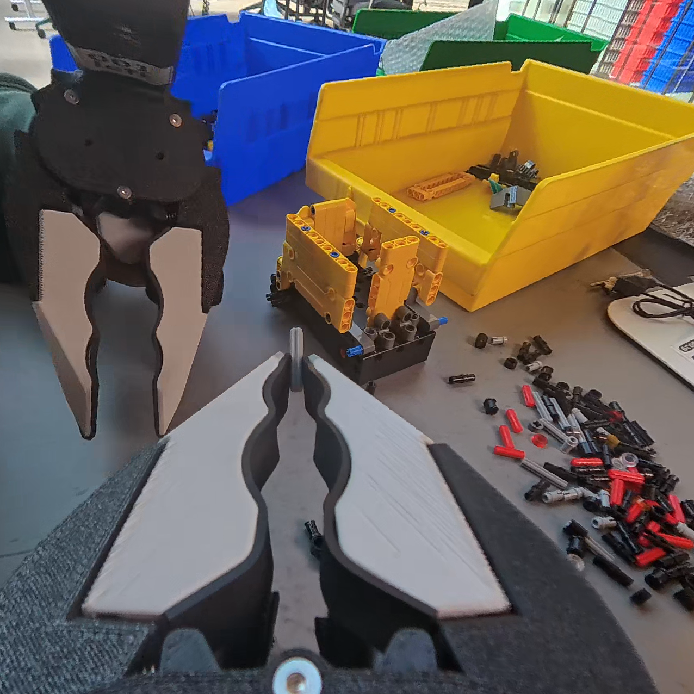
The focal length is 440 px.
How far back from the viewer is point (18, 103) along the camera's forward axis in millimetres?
255

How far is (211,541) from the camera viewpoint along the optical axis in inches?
2.66

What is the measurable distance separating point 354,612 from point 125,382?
228 millimetres

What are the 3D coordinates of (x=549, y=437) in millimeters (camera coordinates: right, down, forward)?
(116, 56, 265)

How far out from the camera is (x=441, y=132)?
1.637ft

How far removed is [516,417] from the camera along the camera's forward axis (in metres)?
0.273

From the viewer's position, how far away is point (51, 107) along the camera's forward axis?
19.1 cm

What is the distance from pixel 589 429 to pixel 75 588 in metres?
0.278

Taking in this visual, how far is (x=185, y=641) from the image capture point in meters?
0.052

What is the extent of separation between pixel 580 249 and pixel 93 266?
0.377 metres

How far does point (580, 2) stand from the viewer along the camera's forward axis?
186.61 inches

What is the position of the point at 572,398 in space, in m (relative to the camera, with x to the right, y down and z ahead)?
(0.137, 0.035, 0.286)

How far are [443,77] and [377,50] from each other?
13.1 centimetres

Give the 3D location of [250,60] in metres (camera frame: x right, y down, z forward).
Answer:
(-0.135, -0.376, 0.630)

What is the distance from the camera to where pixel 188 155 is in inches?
8.48

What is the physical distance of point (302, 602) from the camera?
0.567 ft
